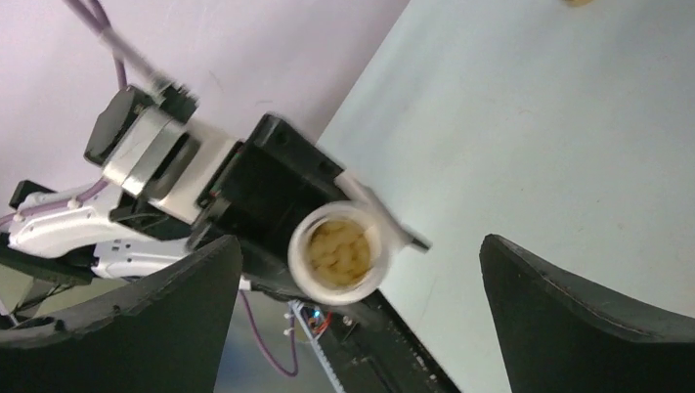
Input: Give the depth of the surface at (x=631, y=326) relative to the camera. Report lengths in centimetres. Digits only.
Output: 6.9
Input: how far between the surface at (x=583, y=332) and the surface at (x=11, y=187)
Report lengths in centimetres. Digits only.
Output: 84.7
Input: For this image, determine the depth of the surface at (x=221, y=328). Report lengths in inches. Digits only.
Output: 5.1
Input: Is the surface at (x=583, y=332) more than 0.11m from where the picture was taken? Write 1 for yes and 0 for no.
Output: 0
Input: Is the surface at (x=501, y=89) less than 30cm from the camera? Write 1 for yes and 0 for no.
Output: 0
